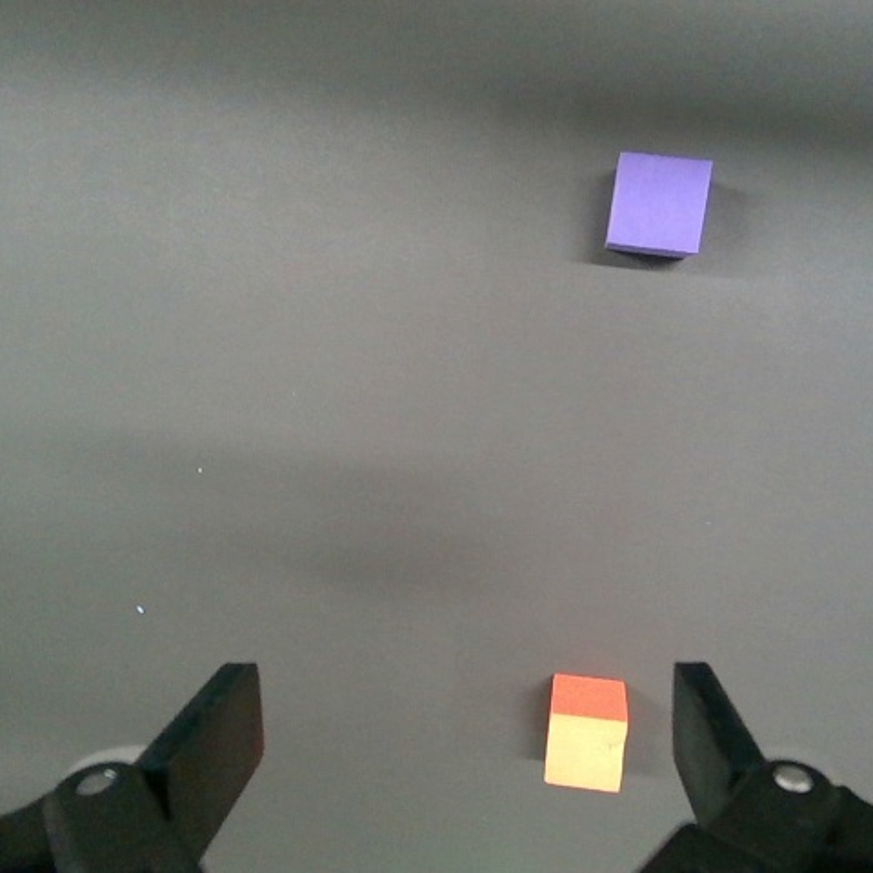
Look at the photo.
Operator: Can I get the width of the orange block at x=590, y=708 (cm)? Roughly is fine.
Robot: 6
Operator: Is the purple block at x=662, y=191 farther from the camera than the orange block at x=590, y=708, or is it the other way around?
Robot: orange block
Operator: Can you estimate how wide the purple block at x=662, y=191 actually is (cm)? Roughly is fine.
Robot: 6
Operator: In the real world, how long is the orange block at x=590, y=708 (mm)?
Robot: 84
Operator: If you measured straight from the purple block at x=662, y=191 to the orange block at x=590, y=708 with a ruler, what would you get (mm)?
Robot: 393
